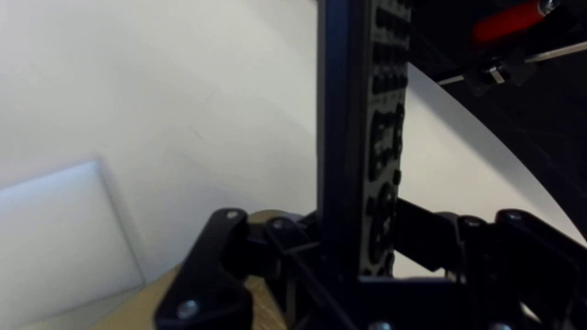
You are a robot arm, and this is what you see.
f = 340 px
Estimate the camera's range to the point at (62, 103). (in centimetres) About 28.5 centimetres
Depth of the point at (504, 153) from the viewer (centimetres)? About 34.7 centimetres
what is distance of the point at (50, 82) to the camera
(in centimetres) About 28.2 centimetres
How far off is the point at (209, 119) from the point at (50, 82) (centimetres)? About 13.3 centimetres
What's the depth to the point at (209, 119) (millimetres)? About 303 millimetres
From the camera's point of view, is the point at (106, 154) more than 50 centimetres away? Nope
